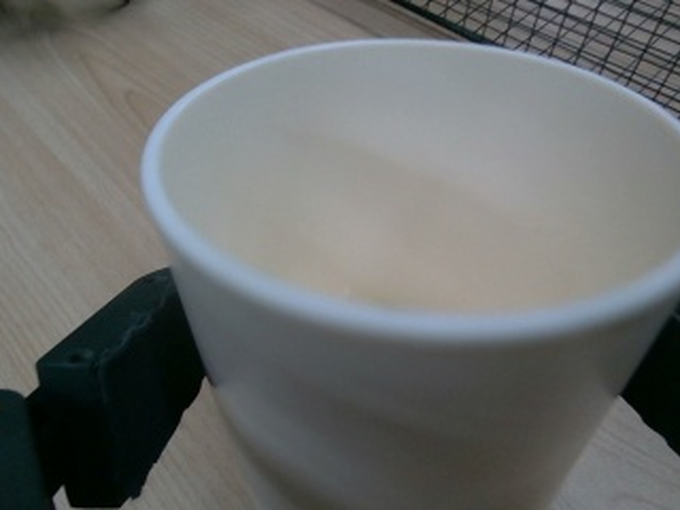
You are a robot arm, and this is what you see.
**Question:** Which would the camera see as farther away: the surface at column 156, row 483 or the surface at column 111, row 156?
**Answer:** The surface at column 111, row 156

**Question:** Which lies at a shorter distance from the camera: the surface at column 86, row 294 or the surface at column 604, row 487?
**Answer:** The surface at column 604, row 487

**Question:** Going by depth from the camera, is the surface at column 39, row 98 the nearer one relative to the surface at column 35, row 222?
**Answer:** No

**Question:** the depth at the surface at column 300, row 37, in mm?
**Answer:** 265 millimeters

